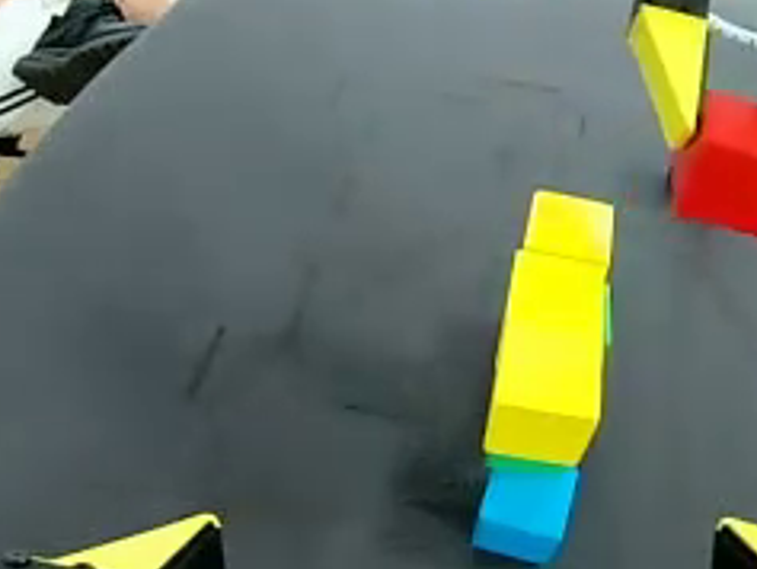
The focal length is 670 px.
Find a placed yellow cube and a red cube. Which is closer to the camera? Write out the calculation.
Placed yellow cube: pixel (566, 222), depth ≈ 24.1 cm
Red cube: pixel (736, 171), depth ≈ 18.1 cm
Depths: 18.1 < 24.1
Closer: red cube
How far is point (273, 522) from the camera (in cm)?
24.3
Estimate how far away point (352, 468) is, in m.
0.263
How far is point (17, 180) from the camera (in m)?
0.351
